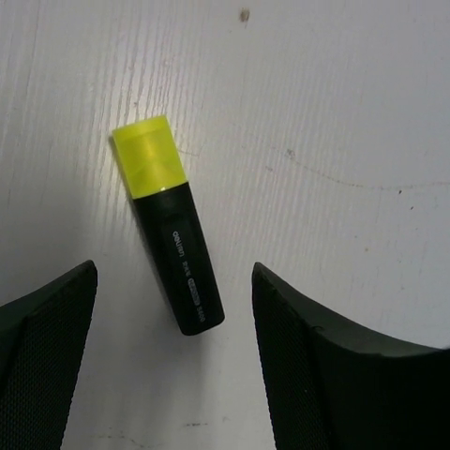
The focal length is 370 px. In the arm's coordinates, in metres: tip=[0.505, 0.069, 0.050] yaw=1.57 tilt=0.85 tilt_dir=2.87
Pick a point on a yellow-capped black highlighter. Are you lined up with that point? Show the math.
Yellow-capped black highlighter: pixel (146, 150)
Going straight down, the gripper lands at: (161, 263)
Gap right in the picture ≈ -0.007 m
Gap up in the picture ≈ 0.050 m
Picture right, in the arm's axes = (cos(yaw), sin(yaw)) = (cos(1.57), sin(1.57)) = (0.001, 1.000)
Picture up, in the arm's axes = (-sin(yaw), cos(yaw)) = (-1.000, 0.001)
Move = gap right · picture right + gap up · picture up = -0.007 · (0.001, 1.000) + 0.050 · (-1.000, 0.001) = (-0.050, -0.007) m
Goal = tip + move = (0.505, 0.069) + (-0.050, -0.007) = (0.455, 0.062) m
Distance to move = √((-0.050)² + (-0.007)²) = 0.050 m
Lined up (within 0.02 m)? 0.050 ≥ 0.02, so no
